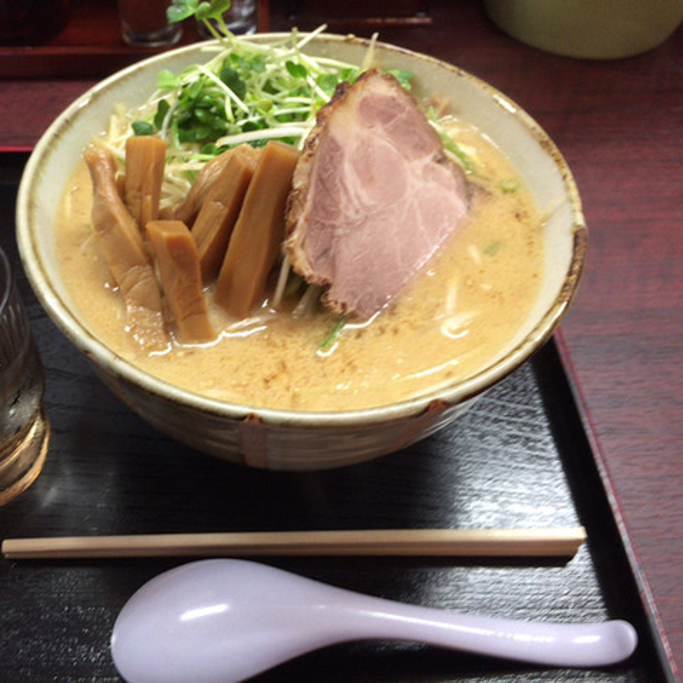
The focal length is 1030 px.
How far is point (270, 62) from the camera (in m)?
0.448
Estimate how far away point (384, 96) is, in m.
0.392
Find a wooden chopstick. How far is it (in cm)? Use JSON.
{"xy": [310, 543], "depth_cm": 36.9}
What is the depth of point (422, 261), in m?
0.402
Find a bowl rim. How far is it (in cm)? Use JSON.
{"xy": [273, 414], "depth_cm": 32.6}
